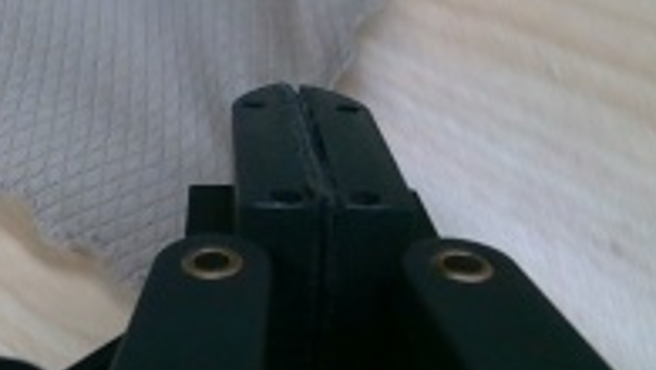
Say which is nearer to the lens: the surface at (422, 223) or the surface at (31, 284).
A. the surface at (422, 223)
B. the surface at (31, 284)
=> A
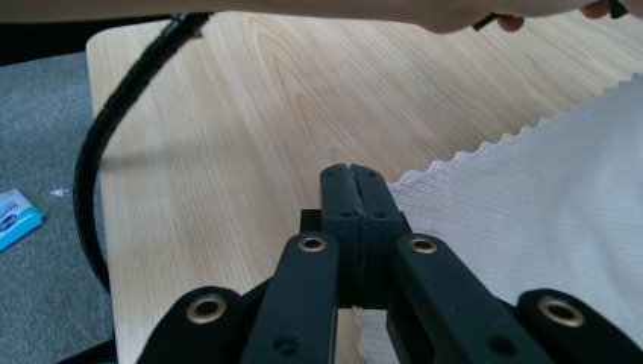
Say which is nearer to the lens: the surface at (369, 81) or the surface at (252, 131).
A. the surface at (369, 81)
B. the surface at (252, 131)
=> B
